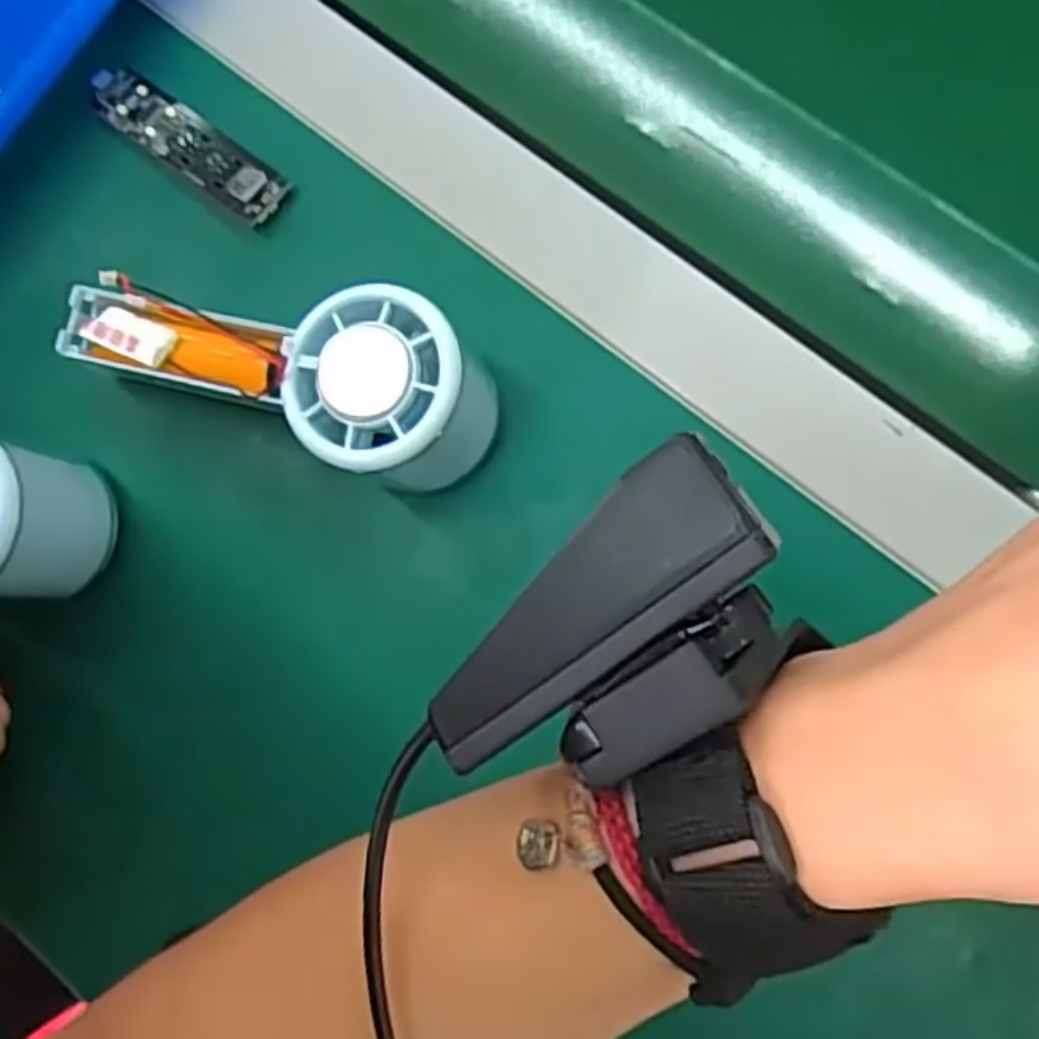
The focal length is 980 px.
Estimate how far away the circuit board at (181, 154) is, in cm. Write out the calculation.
Endpoints: (92, 76), (280, 211)
Real span ≈ 8.8 cm
Apparent span = √((280 − 92)² + (211 − 76)²) = 231 px
Distance = focal length × real span / apparent span = 980 × 8.8 / 231 = 37.3 cm
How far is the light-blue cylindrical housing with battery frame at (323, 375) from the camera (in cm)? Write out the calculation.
Endpoints: (73, 286), (485, 456)
Real span ≈ 15.5 cm
Apparent span = √((485 − 73)² + (456 − 286)²) = 446 px
Distance = focal length × real span / apparent span = 980 × 15.5 / 446 = 34.1 cm
